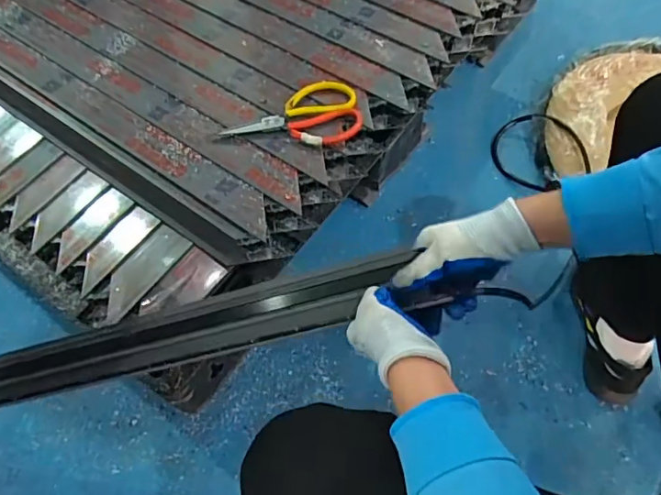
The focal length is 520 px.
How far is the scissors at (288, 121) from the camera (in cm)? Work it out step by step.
Edge pixels: (219, 136), (357, 101)
Physical size parallel to the image plane: about 20.1 cm
Size in pixels = sqrt((357 - 219)^2 + (136 - 101)^2) = 142 px
Depth = focal length * physical size / size in pixels = 520 * 20.1 / 142 = 73.6 cm
